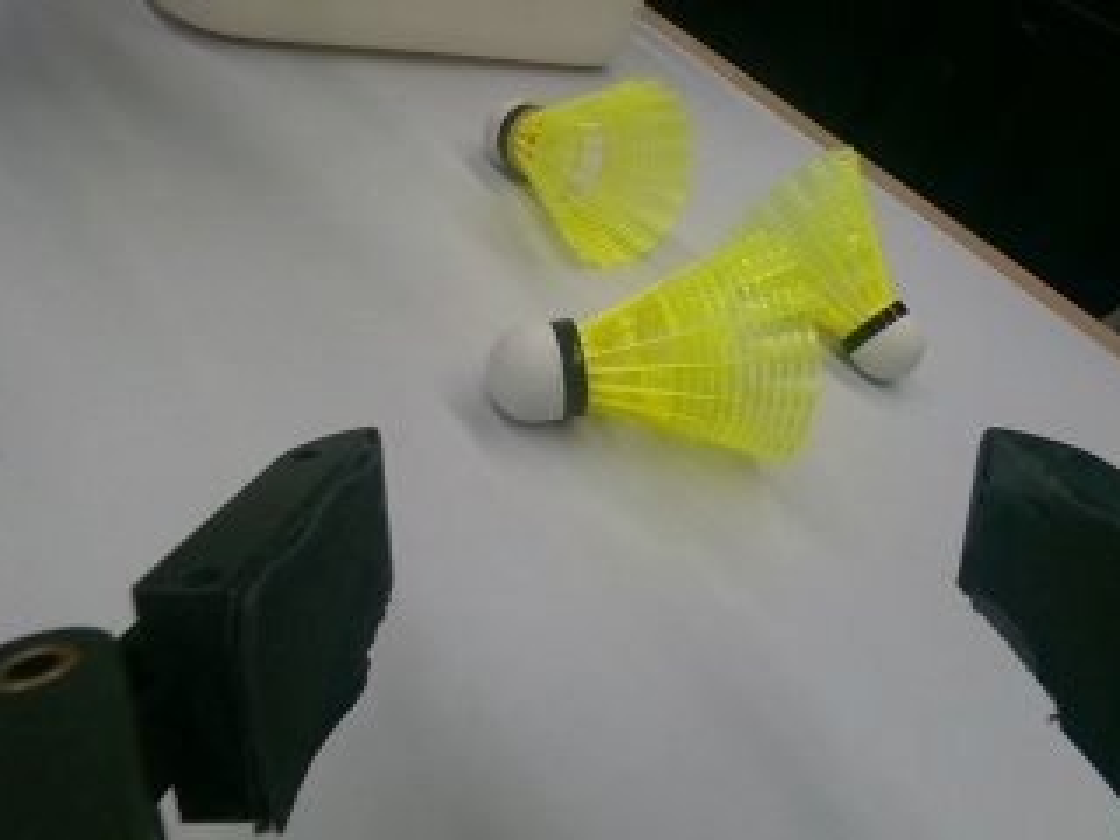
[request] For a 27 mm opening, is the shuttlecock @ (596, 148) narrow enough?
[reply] no
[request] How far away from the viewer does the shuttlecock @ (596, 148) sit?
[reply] 278 mm
